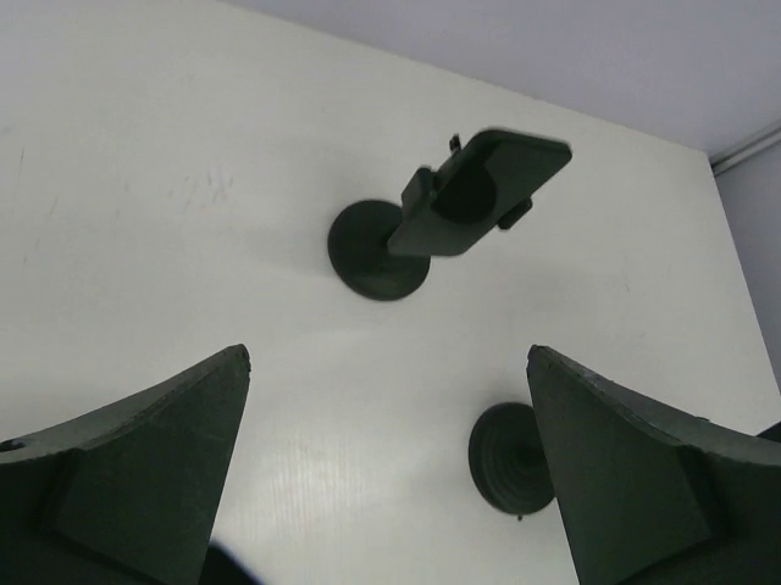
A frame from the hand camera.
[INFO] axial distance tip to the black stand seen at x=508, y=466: 0.09 m
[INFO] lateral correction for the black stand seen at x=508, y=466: Right
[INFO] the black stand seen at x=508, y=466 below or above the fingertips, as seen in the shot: Below
